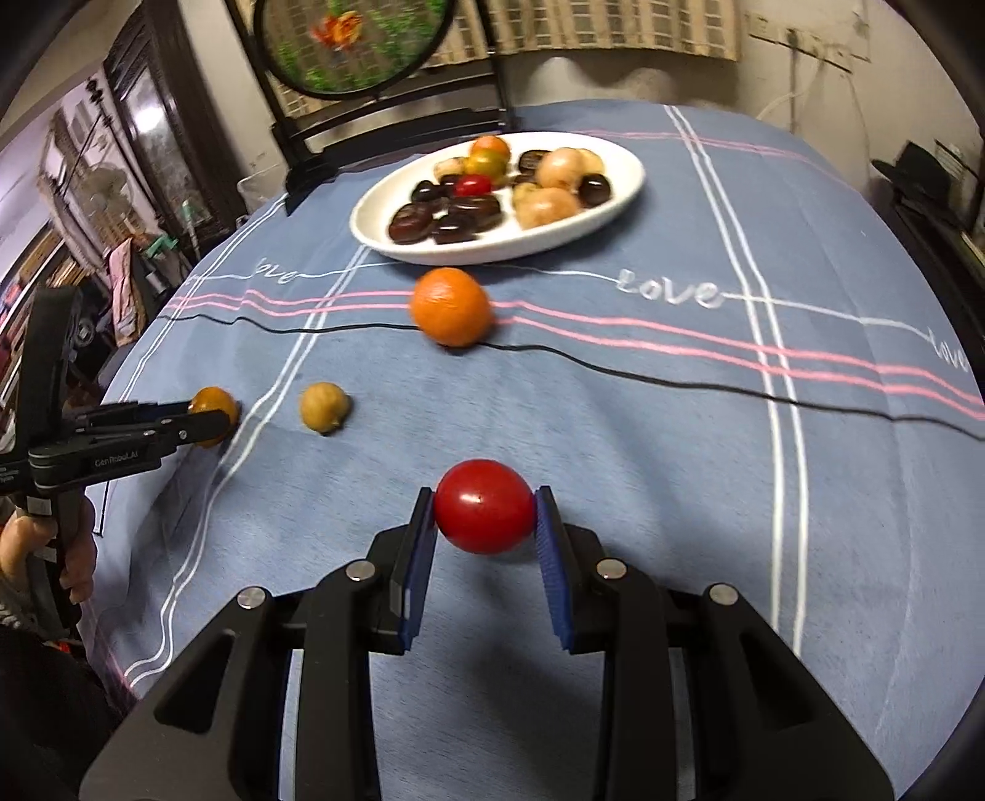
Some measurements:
(1) Tallying items from right to left across the image, does the red tomato at column 484, row 504 get tallied before the yellow-green fruit at column 326, row 404?
Solution: Yes.
(2) Suppose the red tomato at column 484, row 504 and the orange at column 449, row 304 traded spots. Would the red tomato at column 484, row 504 then be farther from the camera than the orange at column 449, row 304?
Solution: Yes.
(3) To shift the view from the yellow-green fruit at column 326, row 404 toward the red tomato at column 484, row 504, should the camera pan left or right?
Solution: Right.
(4) If depth keying removed only the more distant of the orange at column 449, row 304 and the red tomato at column 484, row 504, would the red tomato at column 484, row 504 stay in the picture?
Solution: Yes.
